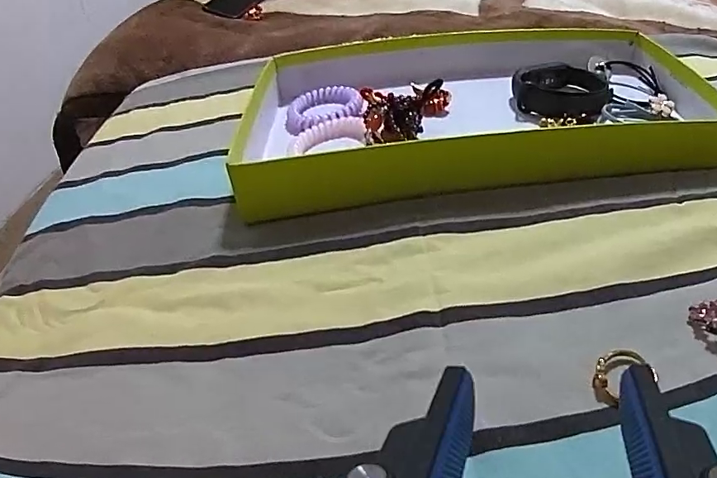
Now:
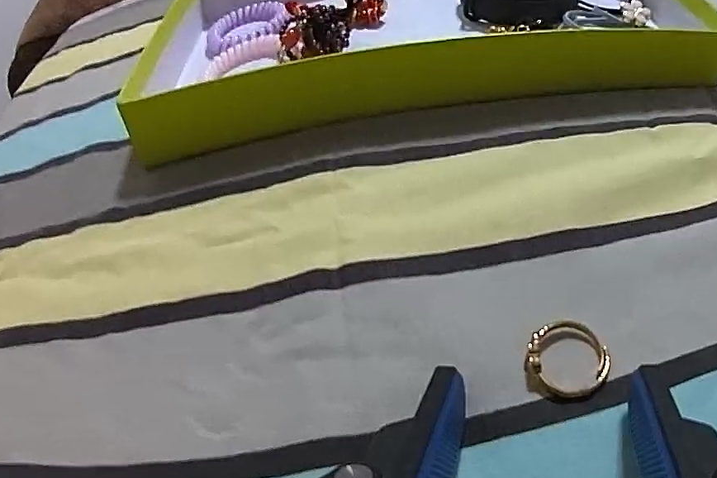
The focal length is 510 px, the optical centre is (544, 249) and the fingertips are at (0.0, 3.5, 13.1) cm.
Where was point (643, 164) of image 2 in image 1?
[674, 232]
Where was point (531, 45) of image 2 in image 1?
[579, 137]
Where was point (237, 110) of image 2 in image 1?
[333, 181]
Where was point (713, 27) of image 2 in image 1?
out of view
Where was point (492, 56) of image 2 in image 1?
[548, 146]
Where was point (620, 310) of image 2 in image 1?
[665, 342]
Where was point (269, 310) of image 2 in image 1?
[381, 342]
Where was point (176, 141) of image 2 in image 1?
[278, 203]
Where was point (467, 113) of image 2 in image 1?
[528, 192]
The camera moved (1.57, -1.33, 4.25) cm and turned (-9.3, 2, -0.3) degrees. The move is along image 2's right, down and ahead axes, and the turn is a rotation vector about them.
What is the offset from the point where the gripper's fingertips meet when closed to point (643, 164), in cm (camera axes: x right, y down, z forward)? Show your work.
In image 1: (674, 232)
Lens distortion: too large to triangulate
Estimated depth: about 19.0 cm
Right of the camera = (x - centre x) * depth / focal length = (643 - 544) * 19.0 / 510 = 3.7 cm
Down from the camera = (y - centre y) * depth / focal length = (164 - 249) * 19.0 / 510 = -3.2 cm
From the fingertips = (right, down, depth) - fingertips = (3.7, -3.2, 19.0) - (0.0, 3.5, 13.1) = (3.7, -6.7, 5.9) cm
Between the fingers? no
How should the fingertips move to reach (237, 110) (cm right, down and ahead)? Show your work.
In image 1: (333, 181)
Lens distortion: too large to triangulate
Estimated depth: about 16.5 cm
Right of the camera: about -11.8 cm
Down from the camera: about -5.3 cm
From the fingertips = (right, down, depth) - fingertips = (-11.8, -5.3, 16.5) - (0.0, 3.5, 13.1) = (-11.8, -8.8, 3.4) cm
Between the fingers? no
